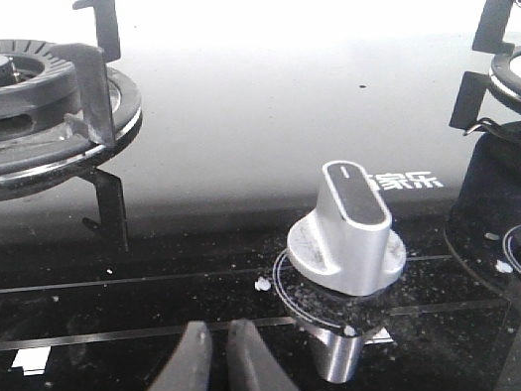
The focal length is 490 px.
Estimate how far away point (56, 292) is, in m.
0.183
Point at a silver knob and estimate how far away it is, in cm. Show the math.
Pixel: (344, 247)
Endpoints: (327, 287), (375, 191)
Apparent span = √((375 - 327)² + (287 - 191)²) = 107 px
Physical span ≈ 3.6 cm
Depth = focal length · physical span / apparent span = 490 · 3.6 / 107 = 16.5 cm
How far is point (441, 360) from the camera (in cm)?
15.7
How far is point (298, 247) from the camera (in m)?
0.178
